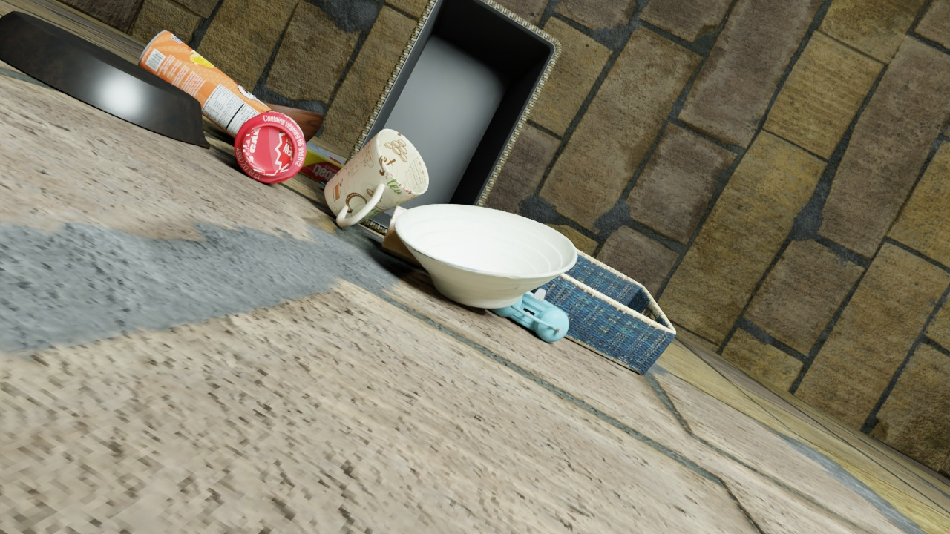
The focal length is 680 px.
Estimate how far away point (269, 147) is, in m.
0.749
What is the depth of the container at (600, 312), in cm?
86.2
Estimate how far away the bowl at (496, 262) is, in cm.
65.8
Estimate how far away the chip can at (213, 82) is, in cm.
92.1
